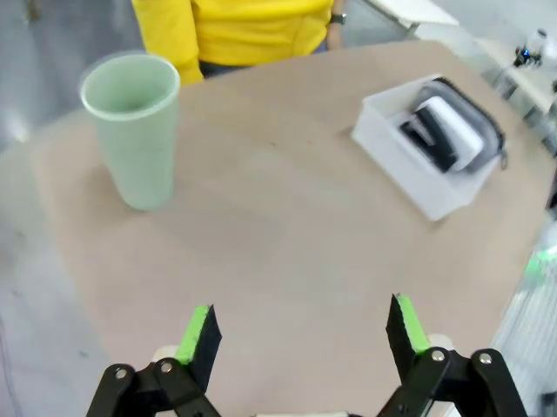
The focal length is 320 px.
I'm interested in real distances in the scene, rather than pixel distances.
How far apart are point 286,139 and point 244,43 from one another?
284 millimetres

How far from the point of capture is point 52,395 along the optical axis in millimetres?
235

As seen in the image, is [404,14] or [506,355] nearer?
[506,355]

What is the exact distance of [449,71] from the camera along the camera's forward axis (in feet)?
2.498

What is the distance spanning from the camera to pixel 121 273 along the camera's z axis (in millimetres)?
315

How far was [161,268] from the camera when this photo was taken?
329mm

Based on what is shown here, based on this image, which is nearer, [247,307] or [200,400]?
[200,400]

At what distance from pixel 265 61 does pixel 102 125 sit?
50.7 centimetres

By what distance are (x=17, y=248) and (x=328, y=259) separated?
1.291ft

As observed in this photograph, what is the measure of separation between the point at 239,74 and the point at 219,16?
5.09 inches

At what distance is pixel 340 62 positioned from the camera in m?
0.613

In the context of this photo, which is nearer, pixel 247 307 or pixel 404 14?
pixel 247 307

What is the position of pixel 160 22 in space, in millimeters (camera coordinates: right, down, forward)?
(-208, -335, 453)

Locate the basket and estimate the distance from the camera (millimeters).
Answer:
(396, 152), 441 millimeters

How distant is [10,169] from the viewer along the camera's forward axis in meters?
0.331

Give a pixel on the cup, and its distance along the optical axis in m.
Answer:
(135, 130), 0.230 m

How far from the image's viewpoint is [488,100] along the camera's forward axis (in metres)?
0.753

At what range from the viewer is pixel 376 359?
330 millimetres

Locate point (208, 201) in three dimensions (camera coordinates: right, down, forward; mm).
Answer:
(-87, -14, 382)
